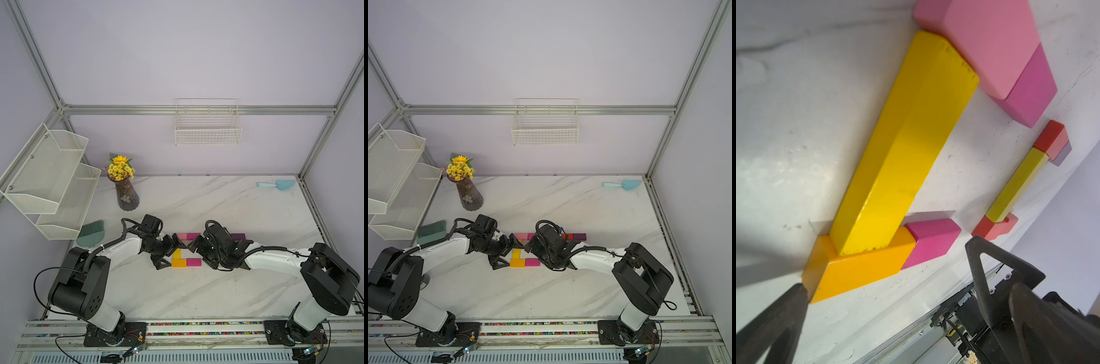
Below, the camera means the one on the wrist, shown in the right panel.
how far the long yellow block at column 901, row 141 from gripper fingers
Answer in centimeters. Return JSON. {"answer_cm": 6.6}
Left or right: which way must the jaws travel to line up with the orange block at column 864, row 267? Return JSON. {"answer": "left"}
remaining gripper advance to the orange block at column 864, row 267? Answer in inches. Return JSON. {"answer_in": 0.6}
